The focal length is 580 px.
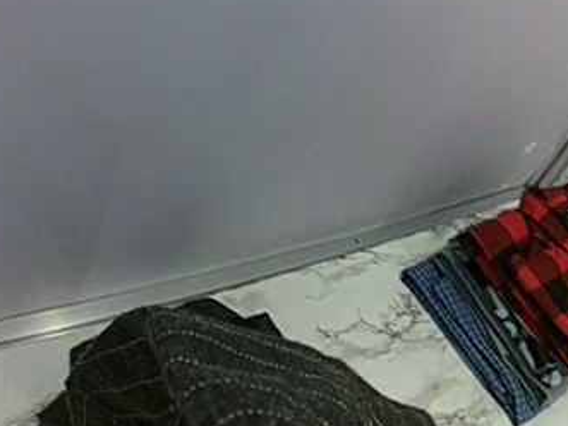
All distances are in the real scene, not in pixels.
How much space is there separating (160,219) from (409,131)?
26.1 cm

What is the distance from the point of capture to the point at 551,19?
538 mm

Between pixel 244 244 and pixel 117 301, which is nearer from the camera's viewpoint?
pixel 117 301

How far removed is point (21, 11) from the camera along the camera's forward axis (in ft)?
0.920

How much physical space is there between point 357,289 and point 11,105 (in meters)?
0.415

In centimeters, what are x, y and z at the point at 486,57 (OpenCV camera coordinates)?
(19.9, -15.2, 53.2)

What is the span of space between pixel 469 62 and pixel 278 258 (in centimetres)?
28.4

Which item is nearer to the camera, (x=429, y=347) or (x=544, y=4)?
(x=544, y=4)

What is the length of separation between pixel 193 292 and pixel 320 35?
0.284 metres

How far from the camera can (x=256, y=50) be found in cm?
38.9

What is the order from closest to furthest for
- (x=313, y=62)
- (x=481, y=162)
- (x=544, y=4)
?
(x=313, y=62) → (x=544, y=4) → (x=481, y=162)

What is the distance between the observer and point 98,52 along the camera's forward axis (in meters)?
0.327

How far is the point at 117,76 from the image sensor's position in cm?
34.8

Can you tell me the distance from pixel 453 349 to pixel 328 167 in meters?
0.246

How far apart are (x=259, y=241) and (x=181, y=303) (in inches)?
4.05

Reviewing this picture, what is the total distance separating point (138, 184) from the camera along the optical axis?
435mm

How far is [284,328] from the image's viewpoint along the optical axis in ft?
1.845

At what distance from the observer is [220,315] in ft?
1.754

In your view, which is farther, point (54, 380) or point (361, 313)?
point (361, 313)

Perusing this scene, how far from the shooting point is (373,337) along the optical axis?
58.7 centimetres

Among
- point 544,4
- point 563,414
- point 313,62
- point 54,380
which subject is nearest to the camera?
point 313,62

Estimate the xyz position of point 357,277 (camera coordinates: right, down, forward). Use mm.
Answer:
(81, 72, 636)

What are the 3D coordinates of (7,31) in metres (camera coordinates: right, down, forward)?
(-0.155, -0.096, 0.286)
